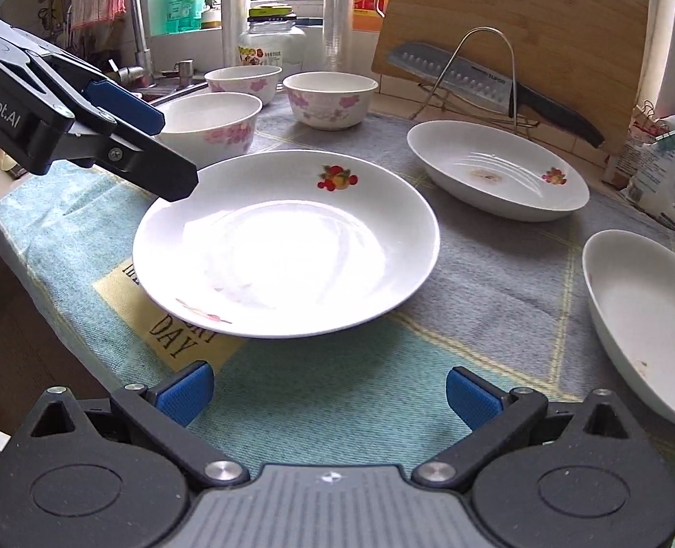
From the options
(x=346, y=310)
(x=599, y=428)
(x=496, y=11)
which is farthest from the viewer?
(x=496, y=11)

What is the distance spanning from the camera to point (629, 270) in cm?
21.7

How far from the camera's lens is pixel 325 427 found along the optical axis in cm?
14.4

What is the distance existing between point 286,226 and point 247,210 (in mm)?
34

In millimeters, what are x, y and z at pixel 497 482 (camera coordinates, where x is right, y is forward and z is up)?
(27, 48, -34)

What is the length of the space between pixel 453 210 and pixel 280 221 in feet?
0.451

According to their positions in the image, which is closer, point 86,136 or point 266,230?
point 86,136

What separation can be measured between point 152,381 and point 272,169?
0.178 metres

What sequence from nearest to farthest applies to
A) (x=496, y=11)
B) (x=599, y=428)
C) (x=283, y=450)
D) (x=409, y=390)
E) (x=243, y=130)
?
(x=599, y=428) < (x=283, y=450) < (x=409, y=390) < (x=243, y=130) < (x=496, y=11)

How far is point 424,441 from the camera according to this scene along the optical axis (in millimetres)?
141

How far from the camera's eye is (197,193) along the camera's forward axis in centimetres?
23.7

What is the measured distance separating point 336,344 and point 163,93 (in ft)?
2.107

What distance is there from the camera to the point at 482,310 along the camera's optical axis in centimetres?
19.7

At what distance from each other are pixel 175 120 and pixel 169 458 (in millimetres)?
344

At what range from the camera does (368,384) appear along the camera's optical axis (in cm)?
16.1

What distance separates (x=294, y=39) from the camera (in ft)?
1.609

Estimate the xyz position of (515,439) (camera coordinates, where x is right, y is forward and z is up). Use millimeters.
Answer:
(39, 66, -36)

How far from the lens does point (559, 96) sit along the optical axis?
0.336 metres

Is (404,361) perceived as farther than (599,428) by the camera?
Yes

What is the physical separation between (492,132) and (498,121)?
53mm

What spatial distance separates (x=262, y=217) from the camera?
246mm

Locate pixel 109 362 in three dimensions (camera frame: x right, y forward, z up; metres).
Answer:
(-0.119, 0.157, -0.046)
